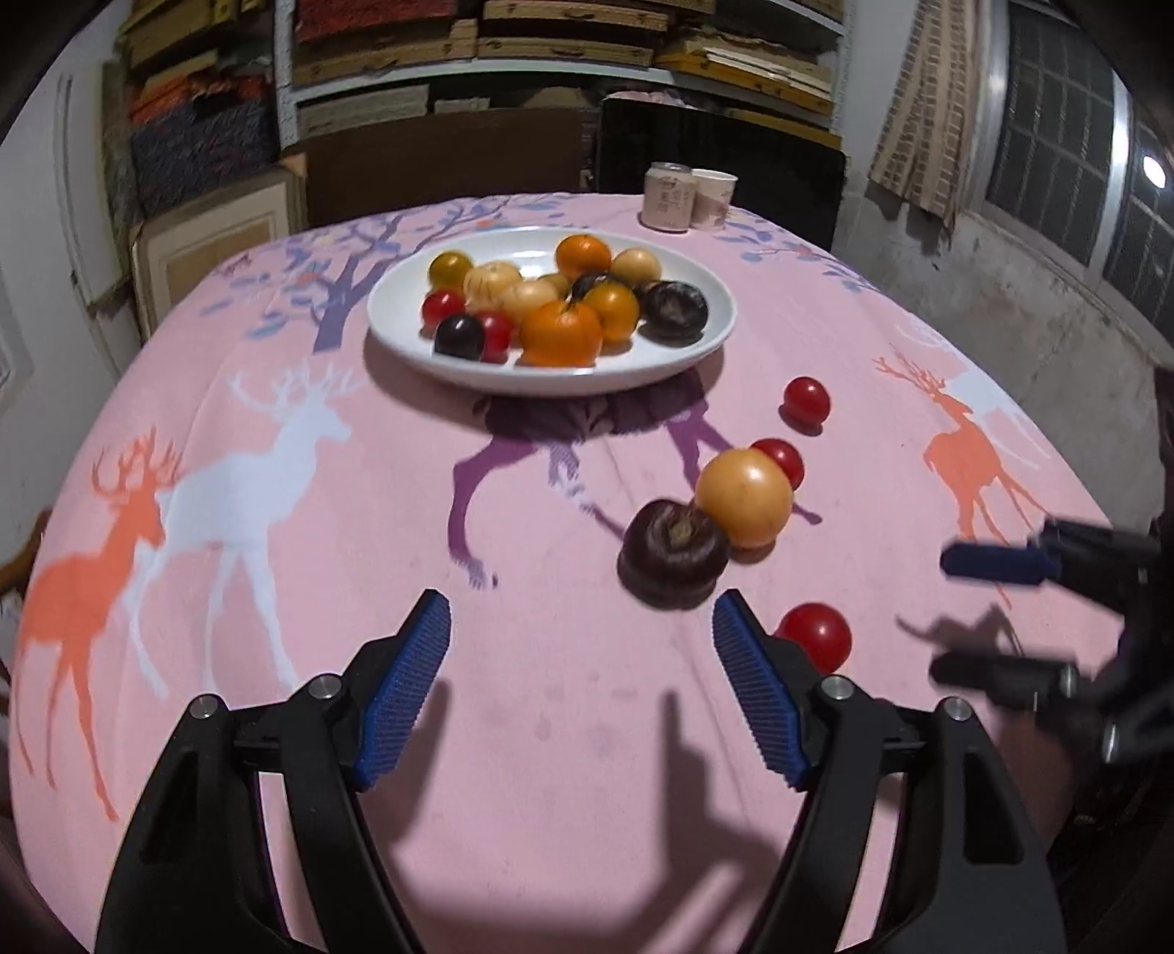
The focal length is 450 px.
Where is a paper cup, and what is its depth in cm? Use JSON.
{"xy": [709, 197], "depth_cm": 49.9}
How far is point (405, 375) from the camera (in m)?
0.260
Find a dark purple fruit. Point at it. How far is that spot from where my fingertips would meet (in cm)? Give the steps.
Where the fingertips would meet: pixel (579, 601), depth ≈ 13.1 cm
Dark purple fruit: pixel (672, 551), depth ≈ 16.6 cm
Ahead = object depth − fingertip depth = 16.6 − 13.1 = 3.5 cm
Right of the fingertips ≈ 3.5 cm
Down from the fingertips ≈ -0.9 cm
Distance = √(ahead² + right² + down²) = √(3.5² + 3.5² + (-0.9)²) = 5.0 cm
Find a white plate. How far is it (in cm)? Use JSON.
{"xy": [412, 351], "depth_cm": 21.7}
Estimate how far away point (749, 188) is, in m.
1.226
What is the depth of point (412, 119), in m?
0.904
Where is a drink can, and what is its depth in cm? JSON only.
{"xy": [670, 197], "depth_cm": 47.9}
